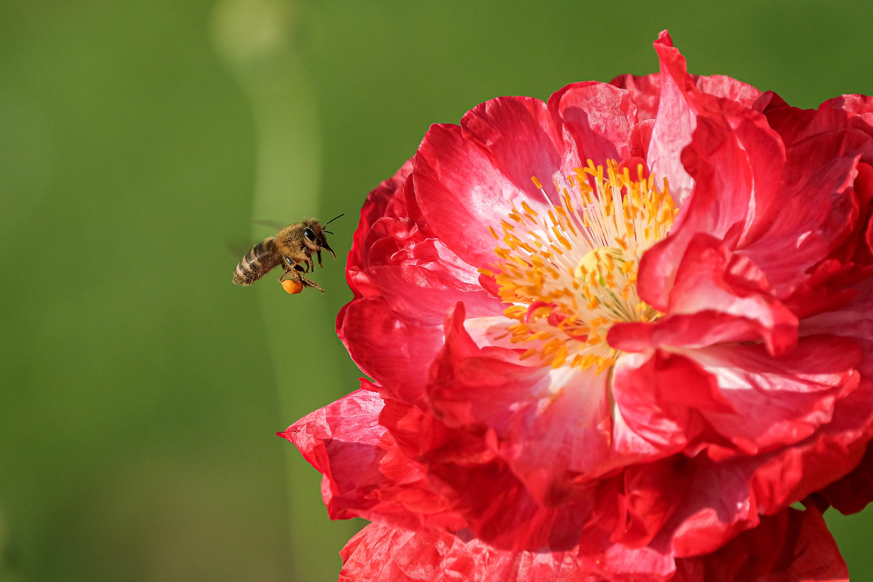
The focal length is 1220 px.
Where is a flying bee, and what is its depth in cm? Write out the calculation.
Position in the image: (287, 256)
Endpoints: (233, 281), (342, 215)
Apparent size = sqrt((342 - 233)**2 + (281 - 215)**2) = 127 px
Physical size ~ 1.5 cm
Depth = focal length * physical size / apparent size = 1220 * 1.5 / 127 = 14.4 cm
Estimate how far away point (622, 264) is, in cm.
9.8
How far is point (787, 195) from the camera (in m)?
0.09
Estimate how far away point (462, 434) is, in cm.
8.7
